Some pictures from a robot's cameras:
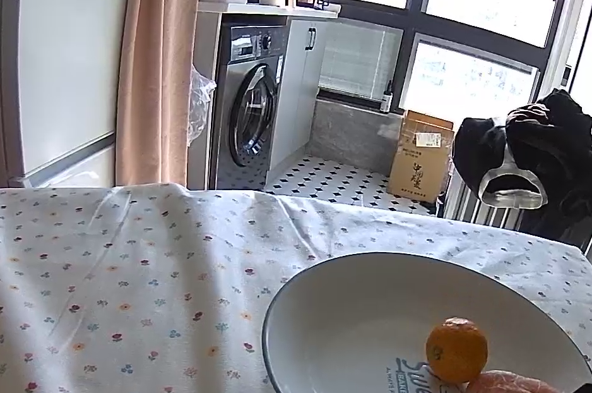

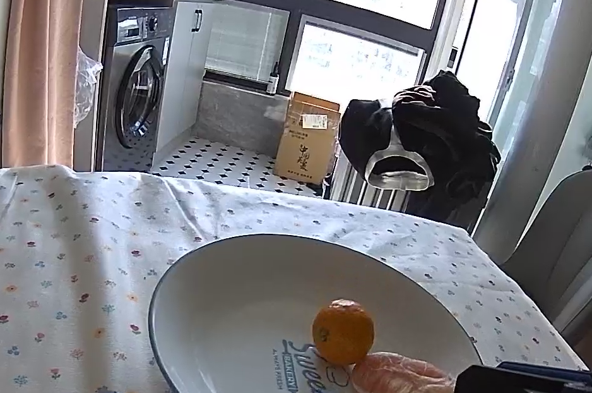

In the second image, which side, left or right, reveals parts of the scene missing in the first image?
right
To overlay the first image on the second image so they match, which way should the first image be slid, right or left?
left
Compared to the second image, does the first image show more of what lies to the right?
no
